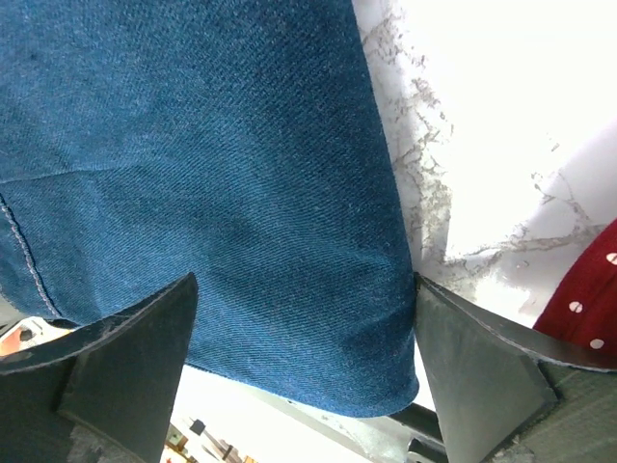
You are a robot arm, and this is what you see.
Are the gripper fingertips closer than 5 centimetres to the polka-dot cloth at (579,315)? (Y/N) N
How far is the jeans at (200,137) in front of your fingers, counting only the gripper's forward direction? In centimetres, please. 1.9
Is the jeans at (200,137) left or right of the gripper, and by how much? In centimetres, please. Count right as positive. -3.1
